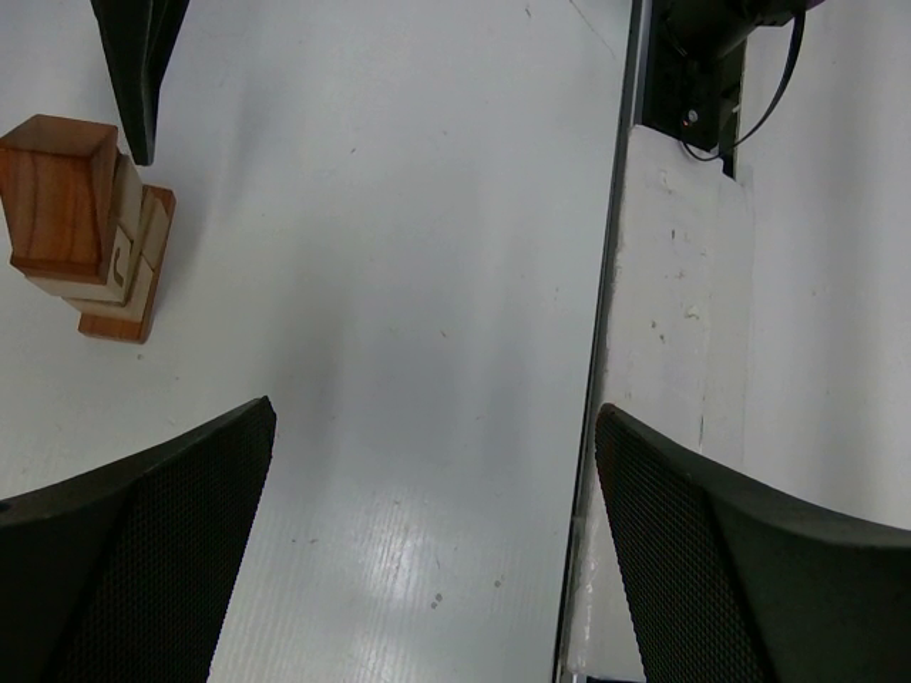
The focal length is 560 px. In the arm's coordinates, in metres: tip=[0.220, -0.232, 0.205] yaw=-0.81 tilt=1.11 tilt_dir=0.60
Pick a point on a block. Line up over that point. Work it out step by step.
Block: pixel (59, 162)
Where the gripper would land: (348, 436)
Offset right in the image ≈ -0.121 m
Offset up in the image ≈ 0.088 m
Image right, in the arm's axes = (cos(yaw), sin(yaw)) = (cos(-0.81), sin(-0.81)) = (0.689, -0.724)
Image up, in the arm's axes = (-sin(yaw), cos(yaw)) = (0.724, 0.689)
Move = offset right * image right + offset up * image up = -0.121 * (0.689, -0.724) + 0.088 * (0.724, 0.689) = (-0.020, 0.148) m
New position = tip + move = (0.220, -0.232) + (-0.020, 0.148) = (0.200, -0.084) m
Length of the move = sqrt((-0.020)^2 + 0.148^2) = 0.149 m
Lined up to begin with (within 0.02 m)? 0.149 >= 0.02, so no
